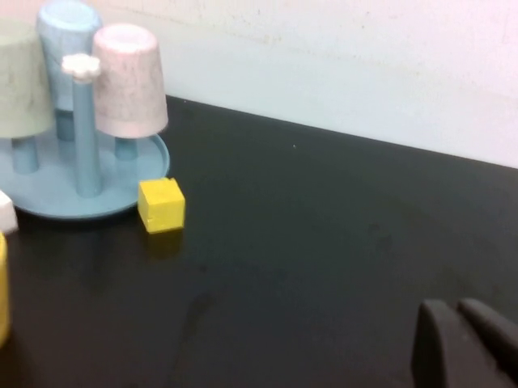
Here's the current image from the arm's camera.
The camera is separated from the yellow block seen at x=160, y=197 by 42.6 centimetres.
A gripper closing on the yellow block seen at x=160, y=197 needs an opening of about 4.4 centimetres.
